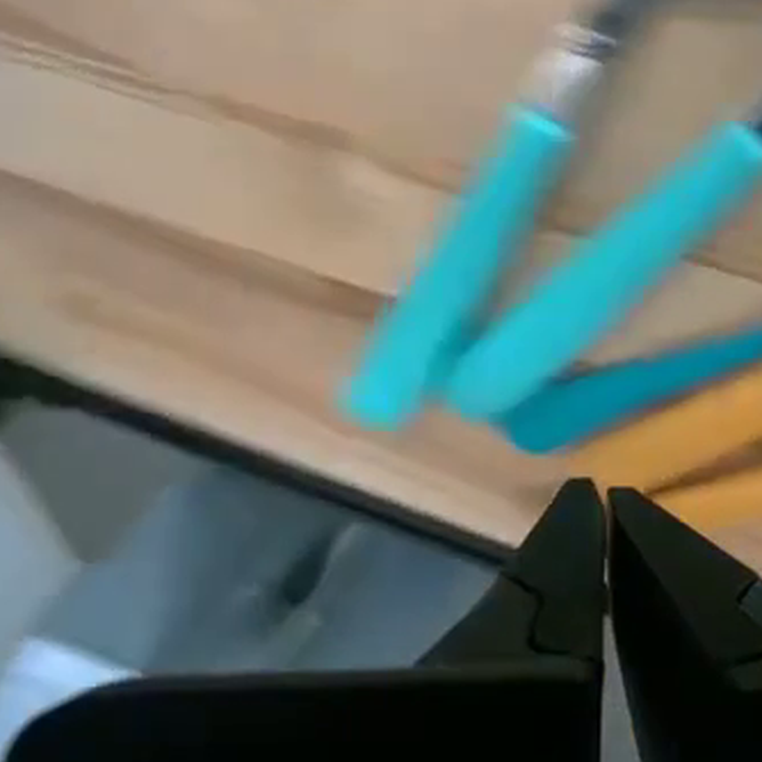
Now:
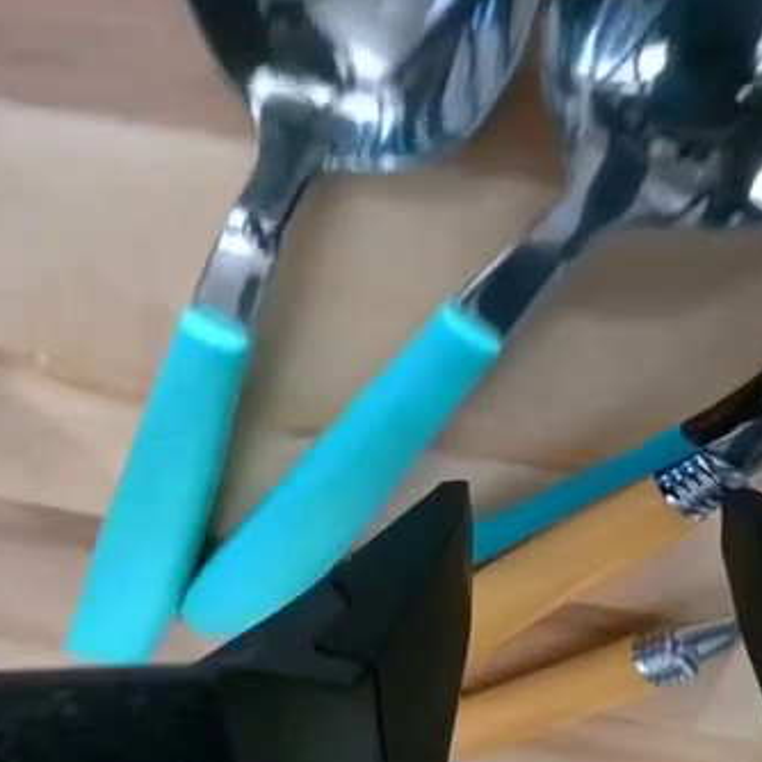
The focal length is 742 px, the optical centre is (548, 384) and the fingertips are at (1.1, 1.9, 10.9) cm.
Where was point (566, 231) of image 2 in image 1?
out of view
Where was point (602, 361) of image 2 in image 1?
out of view
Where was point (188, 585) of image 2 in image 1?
[450, 368]
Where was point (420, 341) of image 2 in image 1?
[704, 154]
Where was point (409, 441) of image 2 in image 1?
[670, 253]
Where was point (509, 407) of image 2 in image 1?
[761, 228]
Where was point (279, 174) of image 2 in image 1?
out of view
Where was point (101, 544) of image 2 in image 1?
[385, 321]
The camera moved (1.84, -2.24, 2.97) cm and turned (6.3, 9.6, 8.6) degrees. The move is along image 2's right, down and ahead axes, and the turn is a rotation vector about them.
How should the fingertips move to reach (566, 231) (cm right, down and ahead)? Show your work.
In image 1: out of view, so can't triangulate
Depth ≈ 9.1 cm
Right of the camera = (x − centre x) × depth ÷ focal length = (566 − 548) × 9.1 ÷ 742 = 0.2 cm
Down from the camera = (y − centre y) × depth ÷ focal length = (231 − 384) × 9.1 ÷ 742 = -1.9 cm
From the fingertips = (right, down, depth) − fingertips = (0.2, -1.9, 9.1) − (1.1, 1.9, 10.9) = (-0.9, -3.8, -1.8) cm
Would the fingertips close on that exact spot? no
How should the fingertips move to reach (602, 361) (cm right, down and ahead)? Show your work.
In image 1: out of view, so can't triangulate
Depth ≈ 11.0 cm
Right of the camera = (x − centre x) × depth ÷ focal length = (602 − 548) × 11.0 ÷ 742 = 0.8 cm
Down from the camera = (y − centre y) × depth ÷ focal length = (361 − 384) × 11.0 ÷ 742 = -0.3 cm
From the fingertips = (right, down, depth) − fingertips = (0.8, -0.3, 11.0) − (1.1, 1.9, 10.9) = (-0.3, -2.2, 0.1) cm
Would the fingertips close on that exact spot? no
